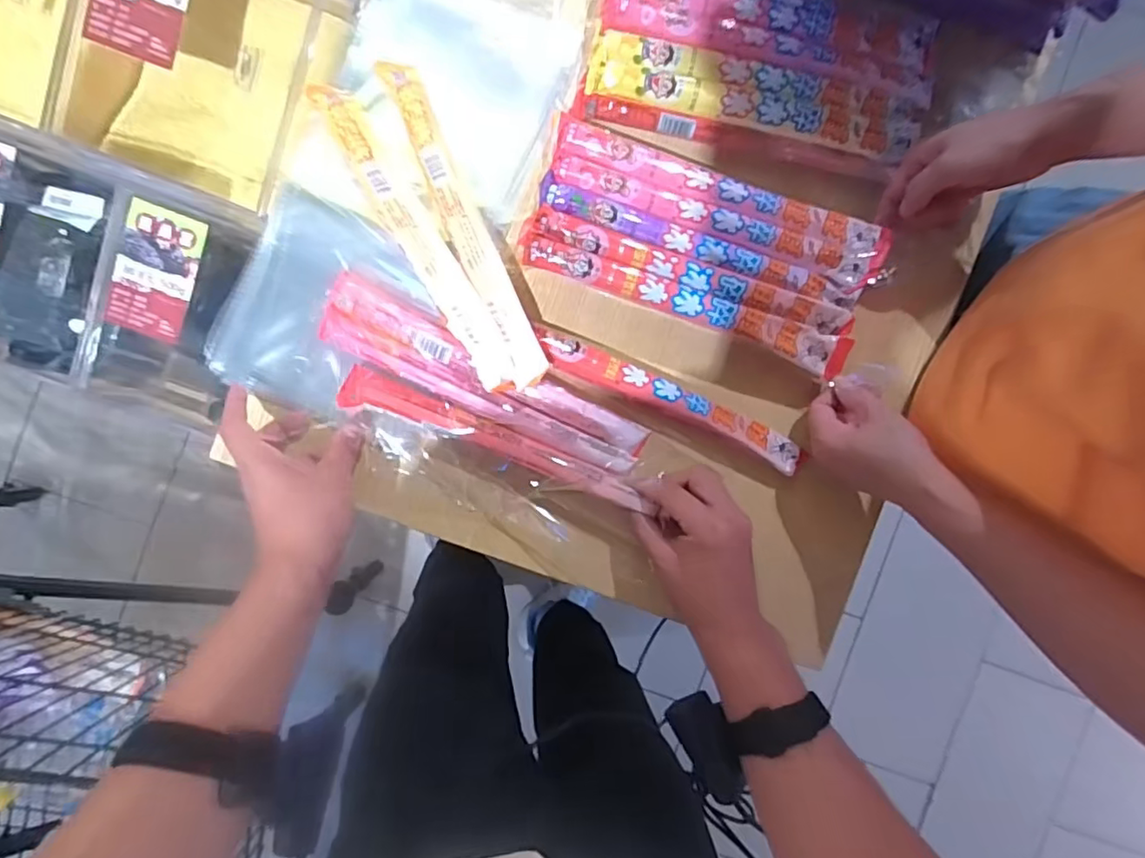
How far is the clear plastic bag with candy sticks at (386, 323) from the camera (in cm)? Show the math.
Edge pixels: (218, 317), (652, 510)
True size: about 38.9 cm
Size in the image = sqrt((652 - 218)^2 + (510 - 317)^2) = 475 px
Focal length: about 600 px
Distance = focal length * true size / size in the image = 600 * 38.9 / 475 = 49.1 cm
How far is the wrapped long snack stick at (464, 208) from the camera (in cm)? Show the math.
Edge pixels: (391, 62), (536, 382)
True size: about 27.8 cm
Size in the image = sqrt((536 - 391)^2 + (382 - 62)^2) = 351 px
Distance = focal length * true size / size in the image = 600 * 27.8 / 351 = 47.5 cm
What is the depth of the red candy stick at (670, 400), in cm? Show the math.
Edge pixels: (538, 340), (800, 457)
True size: about 24.3 cm
Size in the image = sqrt((800 - 538)^2 + (457 - 340)^2) = 287 px
Distance = focal length * true size / size in the image = 600 * 24.3 / 287 = 50.8 cm
